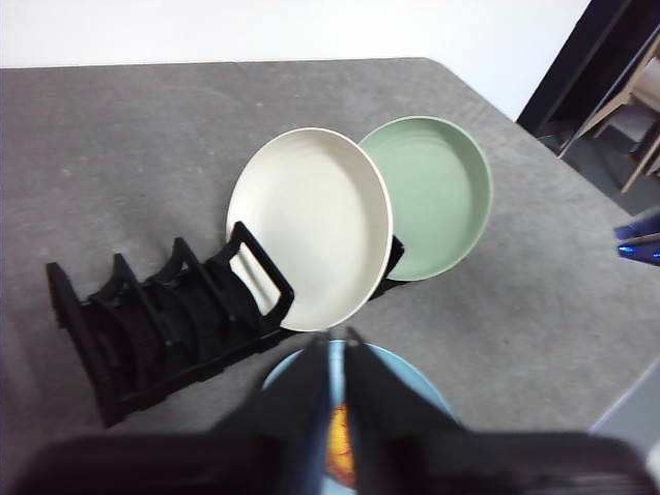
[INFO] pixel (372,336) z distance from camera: 53.0 cm
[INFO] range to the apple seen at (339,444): 42.3 cm
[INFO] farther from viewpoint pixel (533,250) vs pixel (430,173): pixel (533,250)
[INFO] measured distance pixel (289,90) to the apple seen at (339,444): 63.6 cm
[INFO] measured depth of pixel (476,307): 60.8 cm
